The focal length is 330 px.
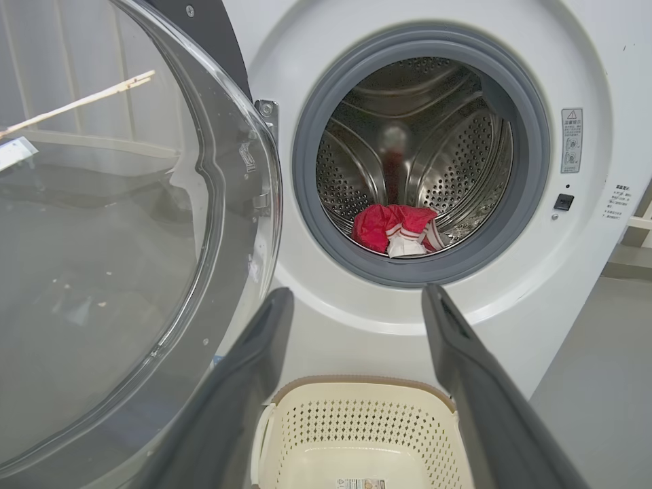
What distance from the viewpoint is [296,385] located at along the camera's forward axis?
1.716ft

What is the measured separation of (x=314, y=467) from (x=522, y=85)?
61.3cm

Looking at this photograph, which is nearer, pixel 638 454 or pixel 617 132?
pixel 617 132

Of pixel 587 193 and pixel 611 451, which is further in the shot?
pixel 611 451

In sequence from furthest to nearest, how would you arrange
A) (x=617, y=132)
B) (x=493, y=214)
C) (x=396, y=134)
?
(x=396, y=134) → (x=493, y=214) → (x=617, y=132)

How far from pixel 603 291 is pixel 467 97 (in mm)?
973

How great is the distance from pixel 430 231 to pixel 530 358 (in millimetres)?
270

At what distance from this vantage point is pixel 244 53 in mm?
338

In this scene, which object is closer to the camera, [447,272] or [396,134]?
[447,272]

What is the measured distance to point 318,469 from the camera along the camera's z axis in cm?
52.8

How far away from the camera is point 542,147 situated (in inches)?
14.66

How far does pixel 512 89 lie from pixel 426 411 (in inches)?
18.92

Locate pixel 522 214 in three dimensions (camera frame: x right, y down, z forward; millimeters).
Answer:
(262, -40, 415)

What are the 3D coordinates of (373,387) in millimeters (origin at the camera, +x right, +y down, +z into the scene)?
(76, 229, 530)

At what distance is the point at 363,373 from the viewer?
548 millimetres

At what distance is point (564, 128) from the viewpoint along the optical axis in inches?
14.15

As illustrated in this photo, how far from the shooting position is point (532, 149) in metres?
0.374

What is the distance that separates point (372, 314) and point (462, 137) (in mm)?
413

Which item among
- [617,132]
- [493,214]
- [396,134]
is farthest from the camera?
[396,134]

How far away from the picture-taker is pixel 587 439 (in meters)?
0.582

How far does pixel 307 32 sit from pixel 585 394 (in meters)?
0.886

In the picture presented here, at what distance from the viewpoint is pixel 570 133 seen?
361 millimetres

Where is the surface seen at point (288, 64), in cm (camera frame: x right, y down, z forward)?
(-4.0, -19.4, 35.7)
